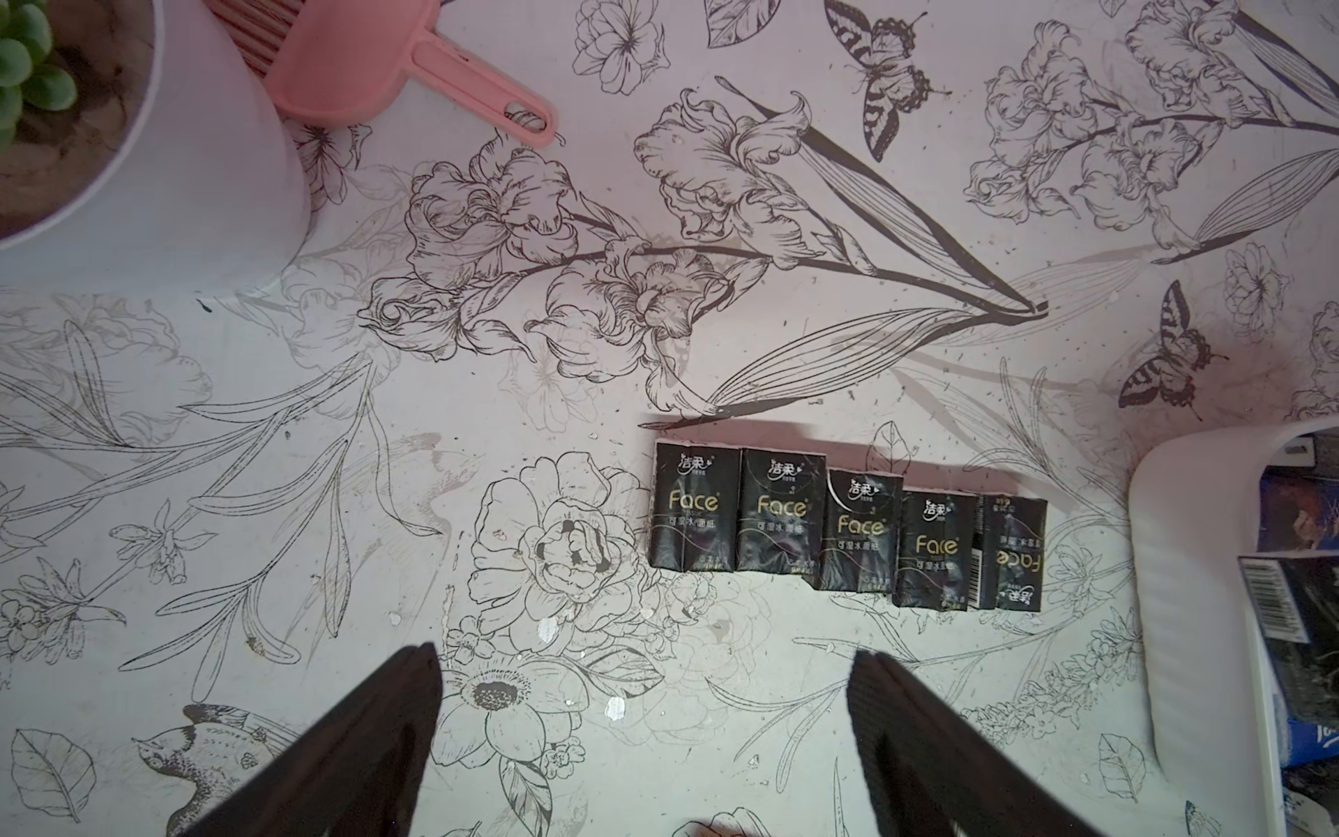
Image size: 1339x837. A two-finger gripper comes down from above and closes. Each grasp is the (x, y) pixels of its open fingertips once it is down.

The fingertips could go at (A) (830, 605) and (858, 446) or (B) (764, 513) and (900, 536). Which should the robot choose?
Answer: A

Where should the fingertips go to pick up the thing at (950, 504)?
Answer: [[832, 602], [857, 449]]

